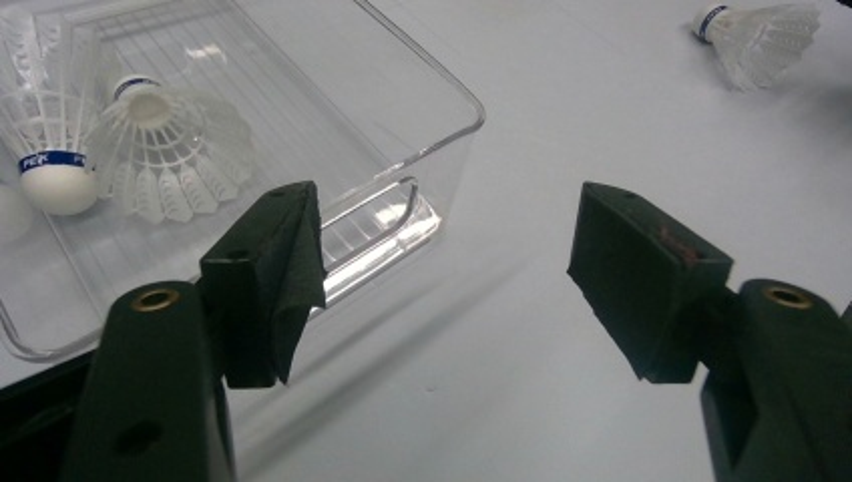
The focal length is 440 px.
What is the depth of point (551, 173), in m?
0.26
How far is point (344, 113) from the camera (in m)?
0.26
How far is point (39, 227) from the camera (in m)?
0.20
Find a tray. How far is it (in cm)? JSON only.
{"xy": [362, 115], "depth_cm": 26.2}
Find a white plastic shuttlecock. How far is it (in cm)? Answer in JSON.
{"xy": [169, 139], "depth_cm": 22.4}
